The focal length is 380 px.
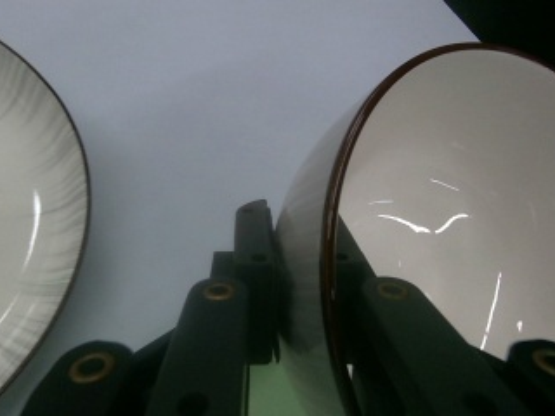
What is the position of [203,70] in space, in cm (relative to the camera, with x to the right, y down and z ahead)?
(-4.5, -8.3, 22.3)

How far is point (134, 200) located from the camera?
0.173 meters

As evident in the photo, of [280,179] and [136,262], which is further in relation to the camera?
[280,179]

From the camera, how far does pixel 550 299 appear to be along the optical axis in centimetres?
11.3

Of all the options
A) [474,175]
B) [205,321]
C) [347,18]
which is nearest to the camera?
[205,321]

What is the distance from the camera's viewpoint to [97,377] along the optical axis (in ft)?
0.172

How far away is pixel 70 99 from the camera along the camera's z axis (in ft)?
0.584

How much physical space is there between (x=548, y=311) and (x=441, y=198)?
44 millimetres

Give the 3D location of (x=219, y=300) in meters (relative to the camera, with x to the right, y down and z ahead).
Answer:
(-0.010, 0.016, 0.064)

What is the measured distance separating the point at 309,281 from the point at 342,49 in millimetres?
259

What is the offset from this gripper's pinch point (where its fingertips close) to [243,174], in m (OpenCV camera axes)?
(-0.020, -0.026, 0.092)

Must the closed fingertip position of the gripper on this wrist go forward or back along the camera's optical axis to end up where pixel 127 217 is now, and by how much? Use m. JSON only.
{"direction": "forward", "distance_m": 0.055}

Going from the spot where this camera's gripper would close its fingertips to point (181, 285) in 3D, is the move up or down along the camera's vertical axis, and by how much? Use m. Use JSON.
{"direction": "down", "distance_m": 0.027}

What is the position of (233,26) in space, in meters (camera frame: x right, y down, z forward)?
(-0.030, -0.121, 0.249)

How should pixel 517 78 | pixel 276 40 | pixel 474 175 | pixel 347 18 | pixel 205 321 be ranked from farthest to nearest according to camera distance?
pixel 347 18
pixel 276 40
pixel 474 175
pixel 517 78
pixel 205 321

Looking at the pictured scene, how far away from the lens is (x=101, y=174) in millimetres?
171

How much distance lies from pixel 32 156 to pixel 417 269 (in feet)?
0.526

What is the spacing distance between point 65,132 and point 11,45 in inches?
2.99

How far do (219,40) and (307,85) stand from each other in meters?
0.065

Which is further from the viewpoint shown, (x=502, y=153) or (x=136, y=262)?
(x=136, y=262)

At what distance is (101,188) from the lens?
0.168 meters

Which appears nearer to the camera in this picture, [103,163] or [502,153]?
[502,153]

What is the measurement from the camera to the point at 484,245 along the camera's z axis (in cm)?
12.8

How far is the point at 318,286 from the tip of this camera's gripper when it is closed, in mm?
47

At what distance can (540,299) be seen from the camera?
0.115 meters

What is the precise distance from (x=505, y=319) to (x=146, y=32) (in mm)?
223

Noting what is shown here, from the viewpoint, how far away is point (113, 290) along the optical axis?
0.154 metres
